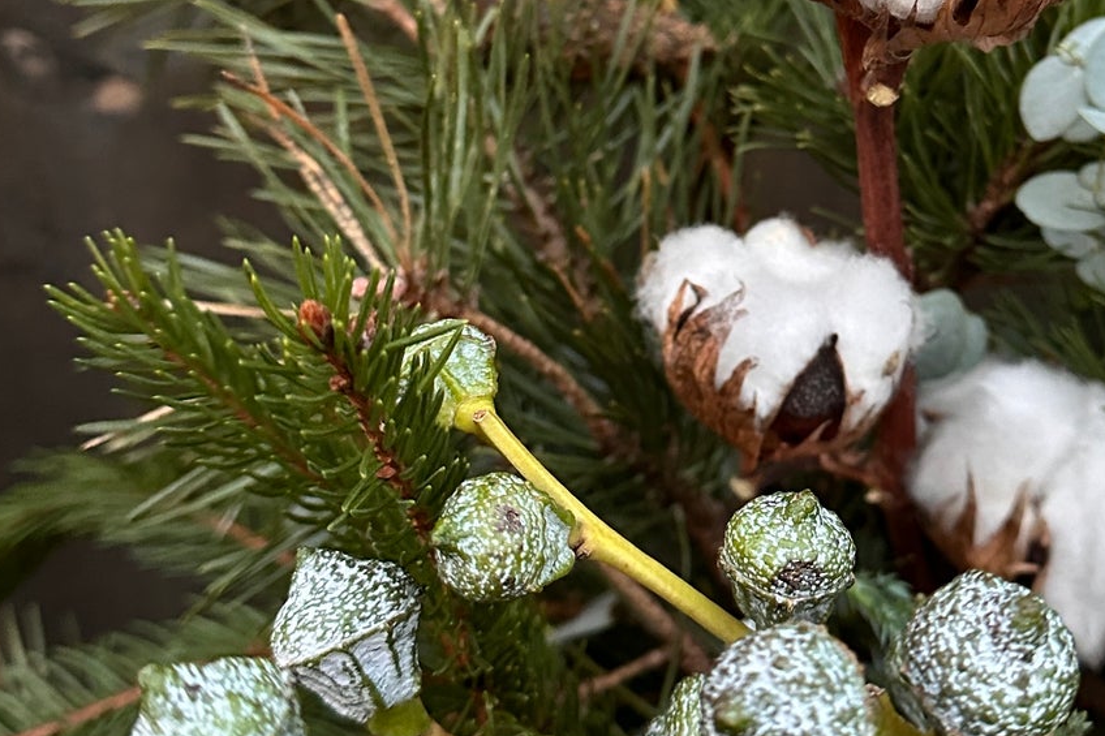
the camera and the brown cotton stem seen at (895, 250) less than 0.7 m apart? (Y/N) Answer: Y
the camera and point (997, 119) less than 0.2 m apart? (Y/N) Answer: N
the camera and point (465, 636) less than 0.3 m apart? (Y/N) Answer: N
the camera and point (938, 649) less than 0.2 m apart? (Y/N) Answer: N
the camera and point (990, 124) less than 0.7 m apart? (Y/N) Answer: Y
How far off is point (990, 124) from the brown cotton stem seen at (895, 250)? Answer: Just about 3.5 in.
